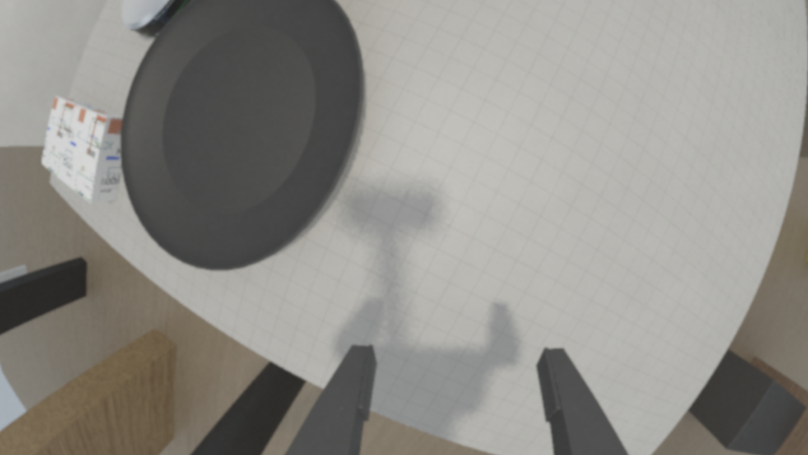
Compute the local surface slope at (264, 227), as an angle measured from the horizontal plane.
26 deg
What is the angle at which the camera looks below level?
81 deg
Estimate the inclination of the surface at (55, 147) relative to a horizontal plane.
0 deg
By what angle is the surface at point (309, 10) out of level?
28 deg
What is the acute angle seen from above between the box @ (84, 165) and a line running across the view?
22 deg
